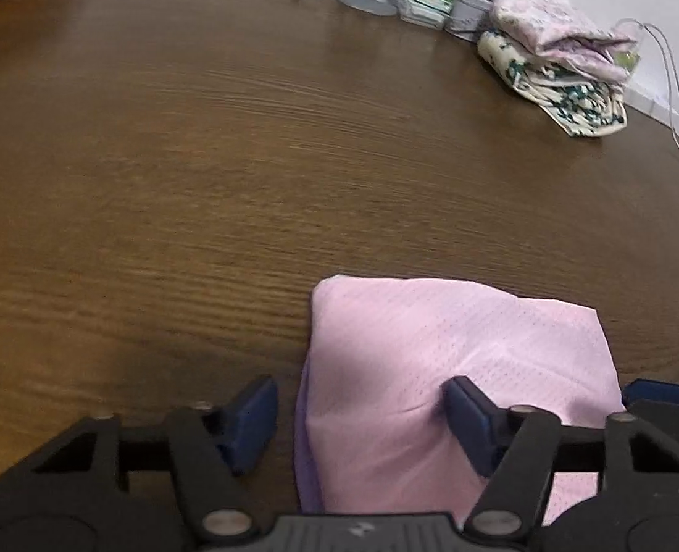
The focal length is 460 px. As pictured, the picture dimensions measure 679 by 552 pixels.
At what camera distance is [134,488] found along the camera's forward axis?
13.1 centimetres

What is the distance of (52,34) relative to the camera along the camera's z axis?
0.328 meters

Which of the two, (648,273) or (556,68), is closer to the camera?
(648,273)

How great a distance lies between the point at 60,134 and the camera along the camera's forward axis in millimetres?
241

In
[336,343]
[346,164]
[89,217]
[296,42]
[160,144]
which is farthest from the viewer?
[296,42]

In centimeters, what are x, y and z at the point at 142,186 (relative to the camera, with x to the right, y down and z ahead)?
(-10.6, -4.8, 22.7)

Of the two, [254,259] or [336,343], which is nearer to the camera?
[336,343]

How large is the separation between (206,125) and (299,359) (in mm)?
173

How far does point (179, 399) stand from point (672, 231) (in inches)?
17.07

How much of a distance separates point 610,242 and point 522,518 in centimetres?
31.0

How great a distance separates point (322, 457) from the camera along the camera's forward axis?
5.73 inches

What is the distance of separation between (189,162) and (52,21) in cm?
30.0

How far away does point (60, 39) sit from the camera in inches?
12.75

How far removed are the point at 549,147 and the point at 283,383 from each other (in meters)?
0.335

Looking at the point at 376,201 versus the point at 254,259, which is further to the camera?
the point at 376,201

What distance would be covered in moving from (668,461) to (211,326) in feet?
0.548

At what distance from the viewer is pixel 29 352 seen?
154 mm

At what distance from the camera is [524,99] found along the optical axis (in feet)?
1.460

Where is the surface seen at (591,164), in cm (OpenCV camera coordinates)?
(24.2, -10.9, 38.7)

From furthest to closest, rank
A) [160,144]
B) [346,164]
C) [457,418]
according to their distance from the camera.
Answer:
[346,164], [160,144], [457,418]

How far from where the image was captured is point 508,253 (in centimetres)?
26.3

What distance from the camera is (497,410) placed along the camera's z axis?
4.52 inches

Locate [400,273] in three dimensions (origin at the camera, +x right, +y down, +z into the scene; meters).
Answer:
(0.031, -0.001, 0.230)
